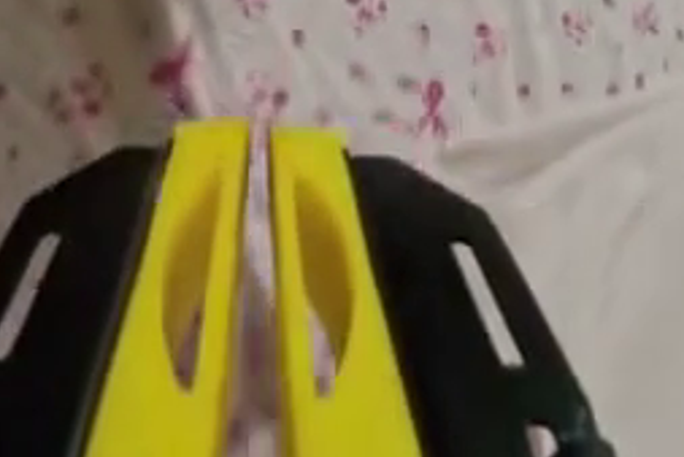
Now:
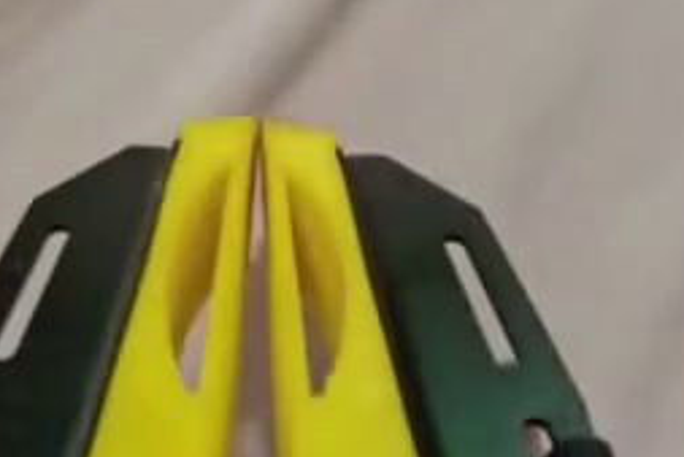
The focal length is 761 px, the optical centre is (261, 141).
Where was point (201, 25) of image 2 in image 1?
[651, 258]
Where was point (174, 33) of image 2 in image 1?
[639, 261]
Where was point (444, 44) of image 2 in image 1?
out of view
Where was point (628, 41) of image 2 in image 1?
out of view
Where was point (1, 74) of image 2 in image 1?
[550, 276]
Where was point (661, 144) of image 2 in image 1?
out of view
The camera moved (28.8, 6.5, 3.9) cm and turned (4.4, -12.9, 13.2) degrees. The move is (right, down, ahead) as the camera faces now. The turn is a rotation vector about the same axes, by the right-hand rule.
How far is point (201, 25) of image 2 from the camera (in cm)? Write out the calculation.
In image 1: (651, 258)
Lens distortion: too large to triangulate
Depth ~ 24.4 cm
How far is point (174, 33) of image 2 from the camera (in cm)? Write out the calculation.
In image 1: (639, 261)
Lens distortion: too large to triangulate
Depth ~ 24.3 cm
